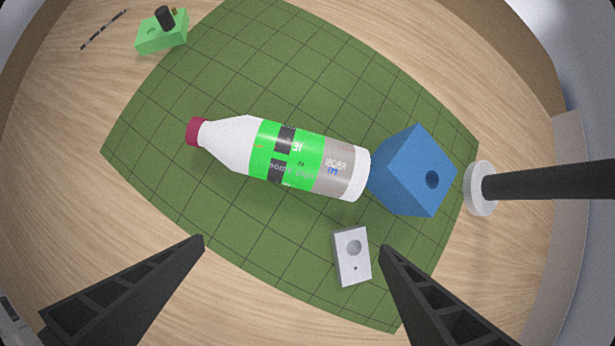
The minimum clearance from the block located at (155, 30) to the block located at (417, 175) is 28.9 cm.
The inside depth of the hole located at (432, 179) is 1.2 cm.
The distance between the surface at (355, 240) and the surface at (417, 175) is 10.1 cm.
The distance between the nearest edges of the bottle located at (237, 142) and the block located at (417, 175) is 0.7 cm.
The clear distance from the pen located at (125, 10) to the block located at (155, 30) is 11.1 cm.
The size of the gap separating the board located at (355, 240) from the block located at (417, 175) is 3.7 cm.
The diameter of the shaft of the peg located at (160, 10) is 1.9 cm.
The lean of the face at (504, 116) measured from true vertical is 90°.
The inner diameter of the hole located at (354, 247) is 1.8 cm.
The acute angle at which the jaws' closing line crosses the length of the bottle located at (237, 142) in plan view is 12°.
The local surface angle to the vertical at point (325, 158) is 88°.
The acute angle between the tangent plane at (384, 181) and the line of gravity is 0°.
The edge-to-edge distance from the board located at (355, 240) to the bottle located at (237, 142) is 3.1 cm.
